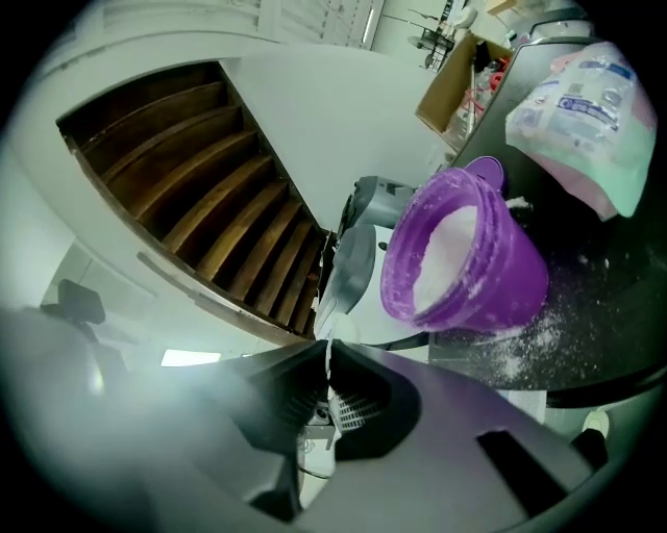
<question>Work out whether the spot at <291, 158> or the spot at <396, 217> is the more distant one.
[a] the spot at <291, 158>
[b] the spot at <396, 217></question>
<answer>[a] the spot at <291, 158></answer>
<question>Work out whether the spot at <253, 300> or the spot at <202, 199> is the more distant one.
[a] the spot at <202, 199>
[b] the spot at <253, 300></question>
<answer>[b] the spot at <253, 300></answer>
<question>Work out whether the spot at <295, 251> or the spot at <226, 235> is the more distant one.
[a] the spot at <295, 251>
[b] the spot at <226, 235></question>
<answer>[a] the spot at <295, 251></answer>
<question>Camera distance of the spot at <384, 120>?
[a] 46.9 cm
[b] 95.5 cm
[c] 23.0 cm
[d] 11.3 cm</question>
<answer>[b] 95.5 cm</answer>
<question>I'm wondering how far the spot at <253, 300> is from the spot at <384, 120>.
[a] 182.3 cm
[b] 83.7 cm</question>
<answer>[a] 182.3 cm</answer>
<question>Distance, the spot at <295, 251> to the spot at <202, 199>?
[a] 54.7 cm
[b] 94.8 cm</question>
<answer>[b] 94.8 cm</answer>
